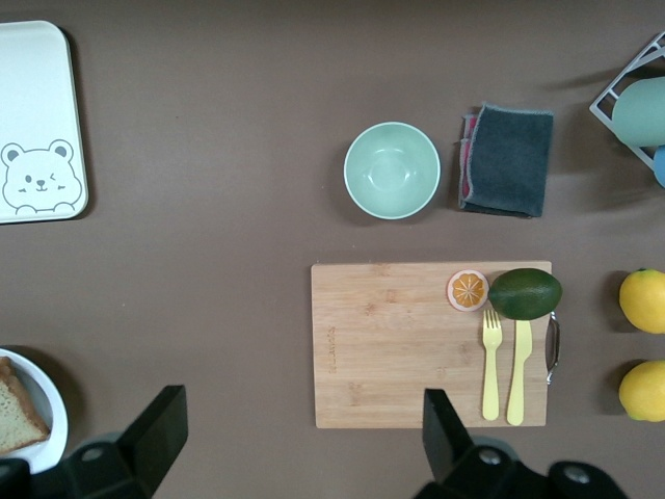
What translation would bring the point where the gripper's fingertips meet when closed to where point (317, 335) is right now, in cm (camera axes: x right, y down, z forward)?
(-1.4, 5.8, 40.3)

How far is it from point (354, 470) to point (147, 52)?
2.201 feet

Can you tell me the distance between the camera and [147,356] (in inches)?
23.41

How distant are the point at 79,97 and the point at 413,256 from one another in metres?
0.519

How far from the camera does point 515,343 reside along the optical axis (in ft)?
1.815

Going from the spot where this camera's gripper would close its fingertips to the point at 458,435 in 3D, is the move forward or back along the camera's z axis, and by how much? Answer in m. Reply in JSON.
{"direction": "back", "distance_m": 0.048}

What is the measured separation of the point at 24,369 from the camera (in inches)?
22.66

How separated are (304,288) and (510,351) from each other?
0.986 ft

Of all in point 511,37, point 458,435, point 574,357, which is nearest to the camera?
point 458,435

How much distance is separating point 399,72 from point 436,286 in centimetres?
29.5

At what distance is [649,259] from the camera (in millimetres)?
553

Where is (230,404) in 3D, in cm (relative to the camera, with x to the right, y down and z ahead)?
(-15.7, 22.9, 59.7)

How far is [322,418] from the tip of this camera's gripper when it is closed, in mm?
453

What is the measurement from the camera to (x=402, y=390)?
0.570m

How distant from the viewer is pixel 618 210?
548mm

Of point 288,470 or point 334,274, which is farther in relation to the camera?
point 288,470

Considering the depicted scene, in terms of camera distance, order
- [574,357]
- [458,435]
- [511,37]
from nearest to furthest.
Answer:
[458,435]
[511,37]
[574,357]

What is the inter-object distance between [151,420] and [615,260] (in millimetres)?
623

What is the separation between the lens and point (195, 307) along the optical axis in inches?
23.00

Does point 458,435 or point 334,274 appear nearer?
point 458,435

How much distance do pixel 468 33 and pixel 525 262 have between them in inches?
12.52

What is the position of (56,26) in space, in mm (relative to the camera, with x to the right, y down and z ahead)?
(-380, -307, 544)

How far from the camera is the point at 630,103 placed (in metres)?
0.466

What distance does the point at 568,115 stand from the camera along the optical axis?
53.8 centimetres

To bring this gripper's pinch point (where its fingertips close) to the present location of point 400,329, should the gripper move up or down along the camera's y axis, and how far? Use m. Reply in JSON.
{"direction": "down", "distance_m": 0.048}

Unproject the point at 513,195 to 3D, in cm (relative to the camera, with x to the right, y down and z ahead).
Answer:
(23.4, -7.3, 52.5)
